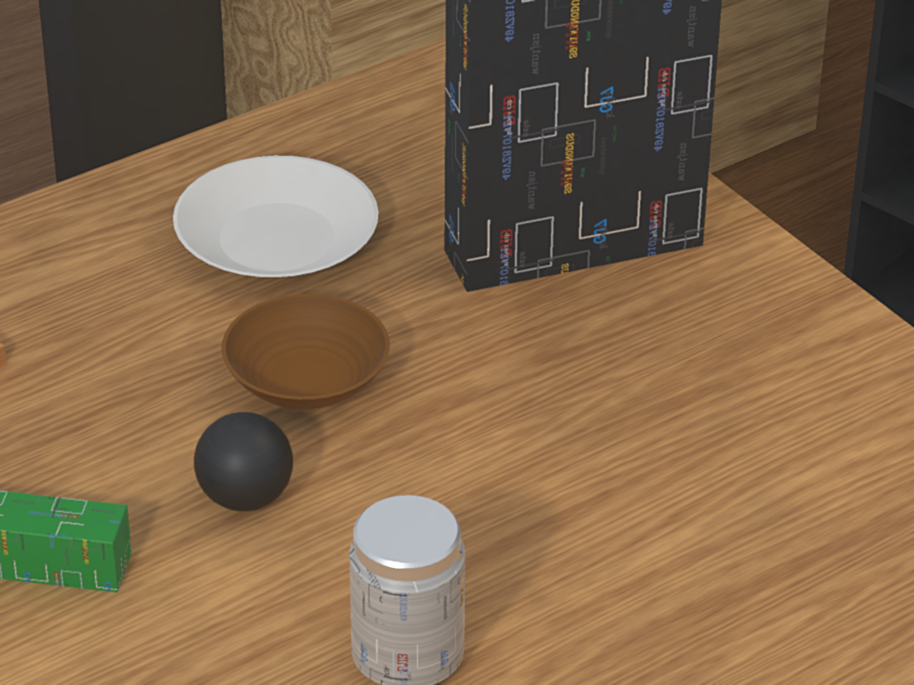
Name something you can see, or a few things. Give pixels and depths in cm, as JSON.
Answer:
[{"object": "bowl", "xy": [306, 349], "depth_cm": 205.4}, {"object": "plate", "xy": [275, 216], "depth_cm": 218.0}]

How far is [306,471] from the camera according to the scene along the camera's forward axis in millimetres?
1957

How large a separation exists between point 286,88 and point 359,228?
1.256 m

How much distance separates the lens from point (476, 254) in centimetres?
209.4

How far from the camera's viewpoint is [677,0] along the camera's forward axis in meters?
2.011

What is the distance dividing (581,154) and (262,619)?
1.454 feet

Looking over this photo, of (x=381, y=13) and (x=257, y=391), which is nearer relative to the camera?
(x=257, y=391)

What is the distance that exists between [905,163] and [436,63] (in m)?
1.273

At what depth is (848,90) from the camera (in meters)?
3.924

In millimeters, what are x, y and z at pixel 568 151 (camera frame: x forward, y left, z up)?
(2063, -81, 138)

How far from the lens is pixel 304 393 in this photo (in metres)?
2.016

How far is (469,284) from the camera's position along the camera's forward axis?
211.0cm

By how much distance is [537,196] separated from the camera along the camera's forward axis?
6.821ft

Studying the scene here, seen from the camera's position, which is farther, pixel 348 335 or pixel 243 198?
pixel 243 198

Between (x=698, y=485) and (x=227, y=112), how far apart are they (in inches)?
66.91

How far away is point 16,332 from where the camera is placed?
207.3 cm

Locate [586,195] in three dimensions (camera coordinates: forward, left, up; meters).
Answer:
(2.094, -0.095, 0.108)
